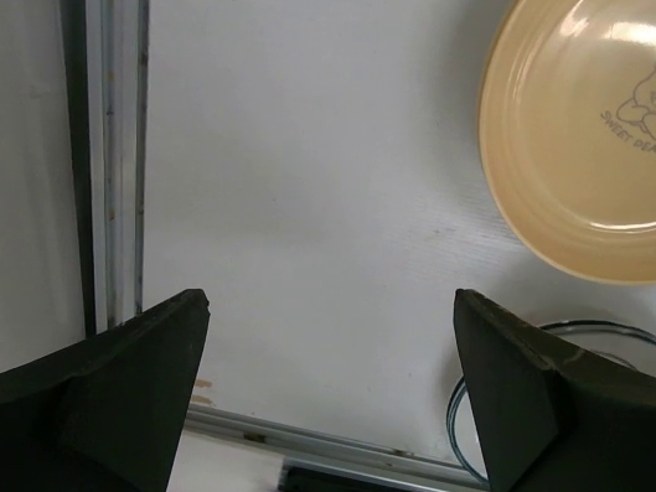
What is the Euclidean distance from the gripper fingertips to the pale yellow plate located at (610, 96)?
roughly 8.1 inches

